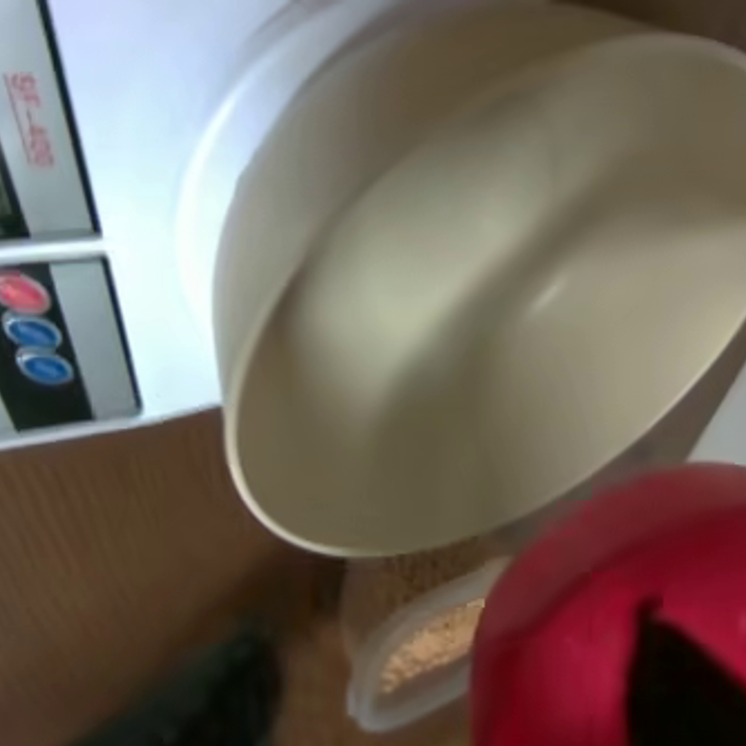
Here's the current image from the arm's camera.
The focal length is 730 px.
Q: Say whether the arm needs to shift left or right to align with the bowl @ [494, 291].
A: right
